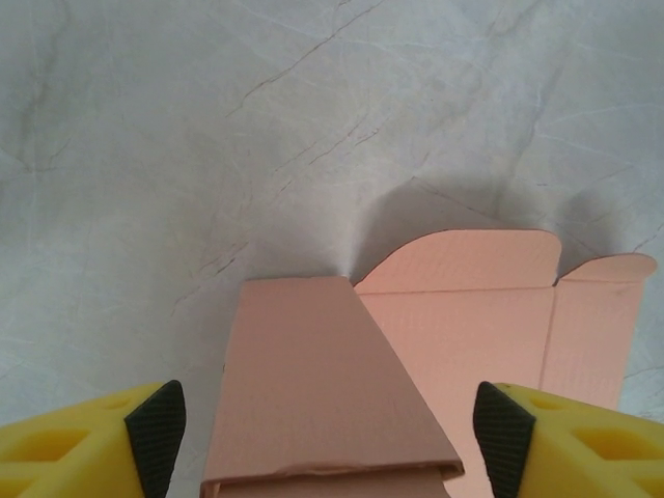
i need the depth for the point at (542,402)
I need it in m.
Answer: Roughly 0.078 metres.
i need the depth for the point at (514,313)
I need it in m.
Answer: Roughly 0.187 metres.
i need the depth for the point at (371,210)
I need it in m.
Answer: Roughly 0.161 metres.
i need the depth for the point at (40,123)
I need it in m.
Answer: Roughly 0.131 metres.
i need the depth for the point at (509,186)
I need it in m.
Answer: Roughly 0.172 metres.
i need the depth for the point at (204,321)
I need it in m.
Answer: Roughly 0.157 metres.
